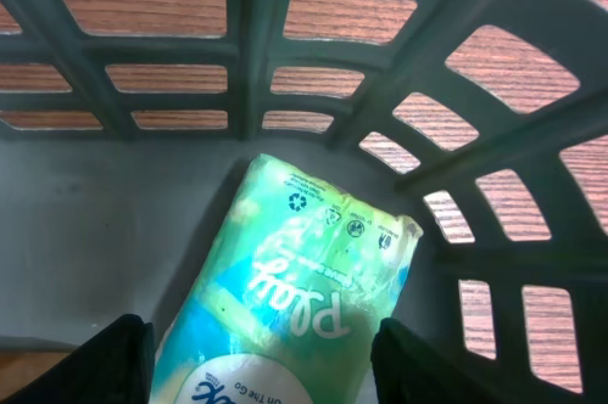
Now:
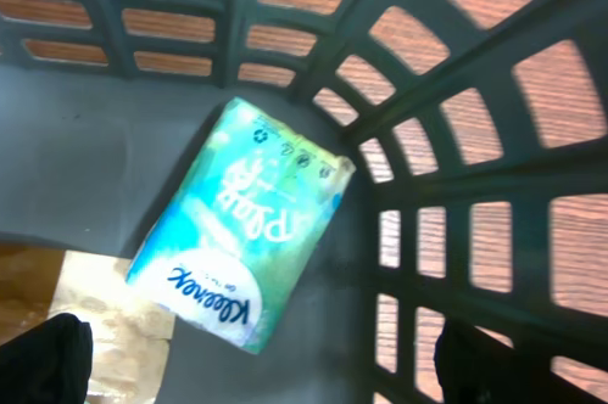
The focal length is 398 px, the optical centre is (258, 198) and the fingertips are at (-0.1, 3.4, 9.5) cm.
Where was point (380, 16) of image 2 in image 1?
[463, 41]
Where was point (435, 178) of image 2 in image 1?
[548, 249]
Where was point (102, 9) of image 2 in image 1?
[80, 68]
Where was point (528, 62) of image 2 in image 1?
out of view
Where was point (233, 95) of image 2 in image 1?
[258, 151]
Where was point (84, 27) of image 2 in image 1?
[63, 91]
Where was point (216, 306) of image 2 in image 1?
out of view
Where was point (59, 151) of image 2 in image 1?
[53, 233]
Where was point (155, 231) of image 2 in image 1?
[173, 335]
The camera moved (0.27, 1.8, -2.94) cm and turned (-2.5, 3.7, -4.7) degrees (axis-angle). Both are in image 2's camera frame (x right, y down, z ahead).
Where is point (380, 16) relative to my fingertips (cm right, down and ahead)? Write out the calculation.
Same point in image 1: (463, 41)
Lens distortion: small
With the camera's turn undone = (463, 41) rotated by (2.5, -3.7, 4.7) degrees = (447, 42)
Parallax in x = 447 - 380 = 67 px
Pixels from centre = 447 - 258 = 189 px
Depth = (focal length · move right - pixels from centre · move ahead) / parallax = (398 · 0.27 - 189 · (-2.94)) / 67 = (107.46 - (-555.66)) / 67 = 663.12 / 67 = 9.9 cm
Right of the camera = (x - centre x) · depth / focal length = (380 - 258) · 9.9 / 398 = 3.0 cm
Down from the camera = (y - centre y) · depth / focal length = (16 - 198) · 9.9 / 398 = -4.5 cm
From the fingertips = (right, down, depth) - fingertips = (3.0, -4.5, 9.9) - (-0.1, 3.4, 9.5) = (3.1, -7.9, 0.4) cm
Would the fingertips close on that exact spot? no
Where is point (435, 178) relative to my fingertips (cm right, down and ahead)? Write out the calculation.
Same point in image 1: (548, 249)
Lens distortion: small
With the camera's turn undone = (548, 249) rotated by (2.5, -3.7, 4.7) degrees = (505, 251)
Parallax in y = 251 - 178 = 73 px
Pixels from centre = 251 - 198 = 53 px
Depth = (focal length · move down - pixels from centre · move ahead) / parallax = (398 · 1.8 - 53 · (-2.94)) / 73 = (716.4 - (-155.82)) / 73 = 872.22 / 73 = 11.9 cm
Right of the camera = (x - centre x) · depth / focal length = (435 - 258) · 11.9 / 398 = 5.3 cm
Down from the camera = (y - centre y) · depth / focal length = (178 - 198) · 11.9 / 398 = -0.6 cm
From the fingertips = (right, down, depth) - fingertips = (5.3, -0.6, 11.9) - (-0.1, 3.4, 9.5) = (5.4, -4.0, 2.4) cm
Would the fingertips close on that exact spot? no
